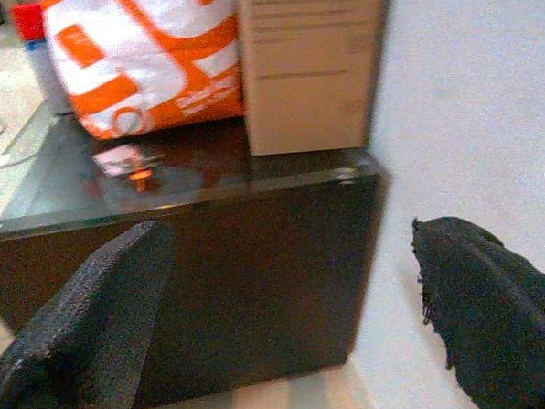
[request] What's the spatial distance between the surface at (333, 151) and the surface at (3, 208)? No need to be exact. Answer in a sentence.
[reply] As the crow flies, the surface at (333, 151) to the surface at (3, 208) is 517 millimetres.
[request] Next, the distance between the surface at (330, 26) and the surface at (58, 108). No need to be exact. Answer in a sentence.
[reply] The vector from the surface at (330, 26) to the surface at (58, 108) has a length of 600 millimetres.
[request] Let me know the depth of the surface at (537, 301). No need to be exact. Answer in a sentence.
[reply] The distance from the camera to the surface at (537, 301) is 67 millimetres.
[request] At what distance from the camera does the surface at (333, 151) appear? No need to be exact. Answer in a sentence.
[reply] The range from the camera to the surface at (333, 151) is 610 millimetres.
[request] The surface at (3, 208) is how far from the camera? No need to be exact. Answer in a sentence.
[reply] Looking through the camera, the surface at (3, 208) is about 545 millimetres away.
